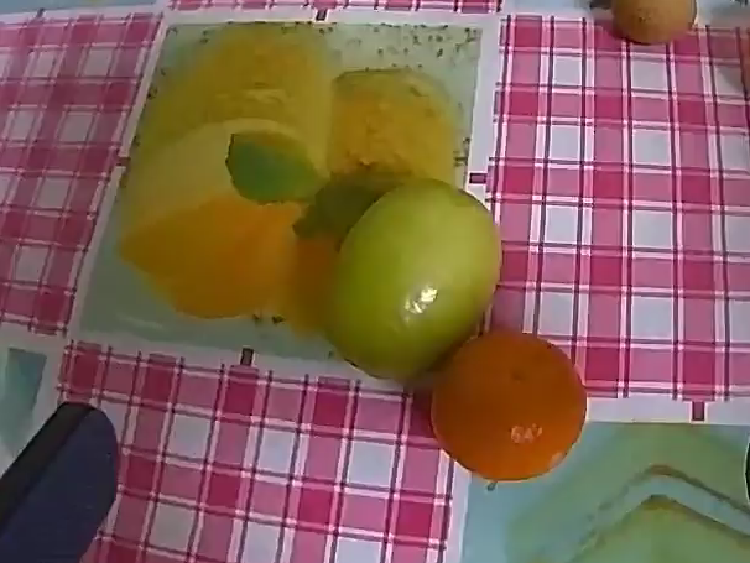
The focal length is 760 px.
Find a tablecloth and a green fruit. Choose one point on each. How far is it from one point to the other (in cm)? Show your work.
Tablecloth: at (215, 552), depth ≈ 17.9 cm
Green fruit: at (410, 277), depth ≈ 17.4 cm
Difference in the image plane ≈ 9.2 cm
Depth difference = 17.9 − 17.4 = 0.5 cm
Total distance = √(difference in the image plane² + depth difference²) = √(9.2² + 0.5²) = 9.2 cm
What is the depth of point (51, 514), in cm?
8.2
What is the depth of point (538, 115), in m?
0.229
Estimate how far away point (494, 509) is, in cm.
17.8
